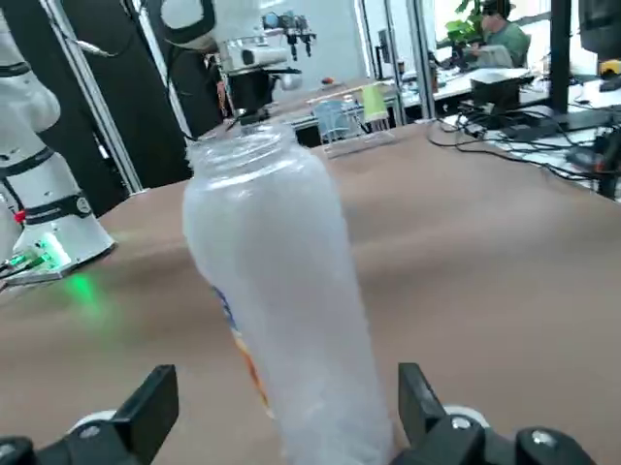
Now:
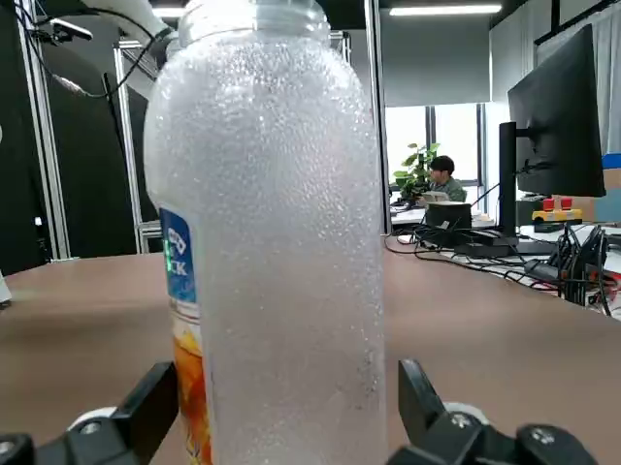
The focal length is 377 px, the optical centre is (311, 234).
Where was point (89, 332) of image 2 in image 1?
[181, 269]
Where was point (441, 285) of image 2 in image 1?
[477, 184]
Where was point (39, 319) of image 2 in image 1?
[140, 259]
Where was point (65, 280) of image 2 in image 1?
[146, 216]
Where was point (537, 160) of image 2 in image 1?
[599, 12]
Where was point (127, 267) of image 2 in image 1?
hidden
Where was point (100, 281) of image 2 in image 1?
[174, 214]
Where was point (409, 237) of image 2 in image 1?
[456, 119]
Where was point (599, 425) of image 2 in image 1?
[573, 326]
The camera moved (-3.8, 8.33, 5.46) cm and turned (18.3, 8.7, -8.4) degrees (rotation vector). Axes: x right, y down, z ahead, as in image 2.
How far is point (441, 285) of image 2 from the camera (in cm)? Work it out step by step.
In image 1: (477, 184)
Lens distortion: small
With the camera's turn undone = (477, 184) rotated by (-18.3, -8.7, 8.4) degrees = (411, 325)
Parallax in y = 325 - 285 = 40 px
Pixels from centre = 325 - 234 = 91 px
Depth = (focal length * move down - pixels from centre * move ahead) / parallax = (377 * 8.33 - 91 * 5.46) / 40 = (3140.41 - 496.86) / 40 = 2643.55 / 40 = 66.1 cm
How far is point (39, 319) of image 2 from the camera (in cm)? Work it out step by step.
In image 1: (140, 259)
Lens distortion: small
With the camera's turn undone = (140, 259) rotated by (-18.3, -8.7, 8.4) degrees = (38, 360)
Parallax in y = 360 - 319 = 41 px
Pixels from centre = 360 - 234 = 126 px
Depth = (focal length * move down - pixels from centre * move ahead) / parallax = (377 * 8.33 - 126 * 5.46) / 41 = (3140.41 - 687.96) / 41 = 2452.45 / 41 = 59.8 cm
